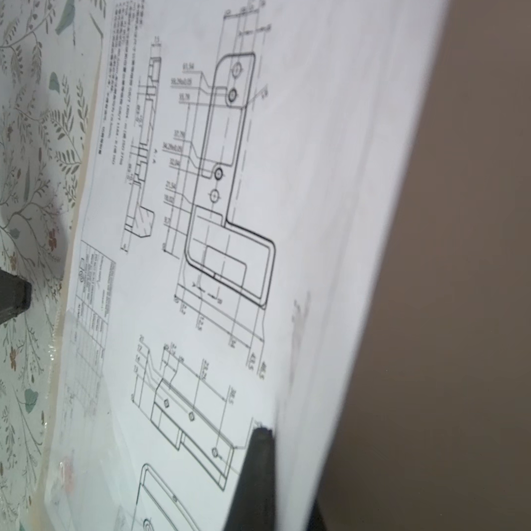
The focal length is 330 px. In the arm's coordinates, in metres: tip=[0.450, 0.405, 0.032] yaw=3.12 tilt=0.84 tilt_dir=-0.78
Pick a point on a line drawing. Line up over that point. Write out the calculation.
Line drawing: at (138, 224)
Where the gripper would land: (275, 444)
Gap right in the picture ≈ -0.075 m
Gap up in the picture ≈ 0.068 m
Picture right, in the arm's axes = (cos(yaw), sin(yaw)) = (cos(3.12), sin(3.12)) = (-1.000, 0.022)
Picture up, in the arm's axes = (-sin(yaw), cos(yaw)) = (-0.022, -1.000)
Move = gap right × picture right + gap up × picture up = -0.075 × (-1.000, 0.022) + 0.068 × (-0.022, -1.000) = (0.074, -0.070) m
Goal = tip + move = (0.450, 0.405) + (0.074, -0.070) = (0.524, 0.335) m
Distance to move = √(0.074² + (-0.070)²) = 0.102 m
Lined up already (within 0.02 m)? 0.102 ≥ 0.02, so no
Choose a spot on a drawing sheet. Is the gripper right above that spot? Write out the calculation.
Drawing sheet: at (266, 74)
Where the gripper would land: (275, 444)
Gap right in the picture ≈ 0.003 m
Gap up in the picture ≈ 0.101 m
Picture right, in the arm's axes = (cos(yaw), sin(yaw)) = (cos(3.12), sin(3.12)) = (-1.000, 0.022)
Picture up, in the arm's axes = (-sin(yaw), cos(yaw)) = (-0.022, -1.000)
Move = gap right × picture right + gap up × picture up = 0.003 × (-1.000, 0.022) + 0.101 × (-0.022, -1.000) = (-0.005, -0.101) m
Goal = tip + move = (0.450, 0.405) + (-0.005, -0.101) = (0.445, 0.304) m
Distance to move = √((-0.005)² + (-0.101)²) = 0.101 m
Lined up (within 0.02 m)? 0.101 ≥ 0.02, so no
